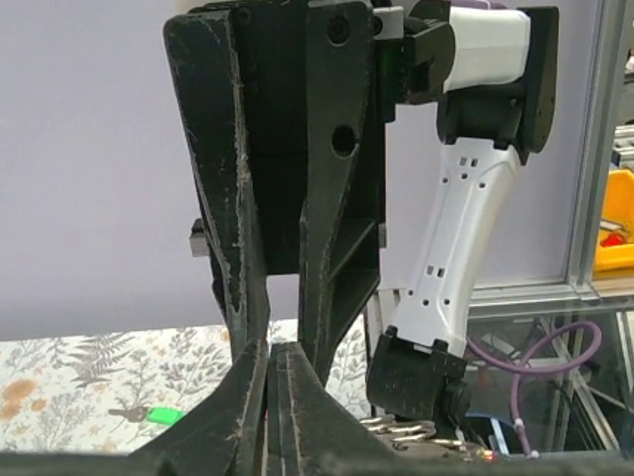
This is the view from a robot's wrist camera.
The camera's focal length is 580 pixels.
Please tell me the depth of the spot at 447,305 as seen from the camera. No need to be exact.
Approximately 20 inches.
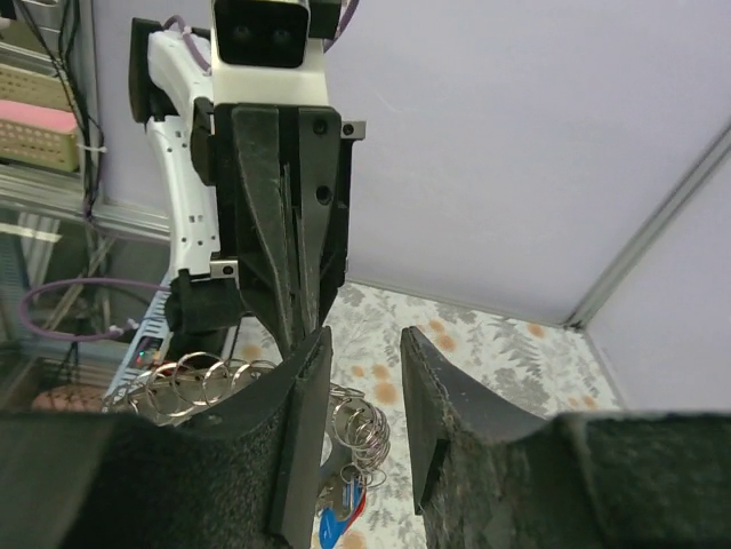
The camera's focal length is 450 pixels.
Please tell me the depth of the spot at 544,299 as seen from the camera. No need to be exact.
Approximately 39 inches.
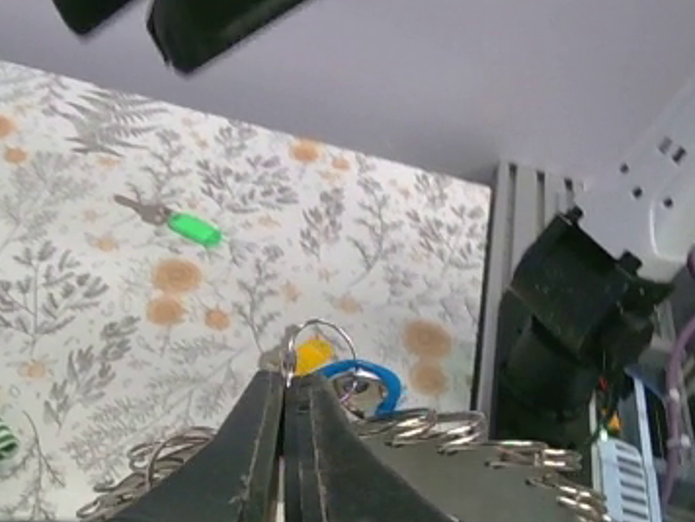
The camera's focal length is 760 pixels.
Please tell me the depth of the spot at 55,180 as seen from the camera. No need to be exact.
Approximately 26 inches.
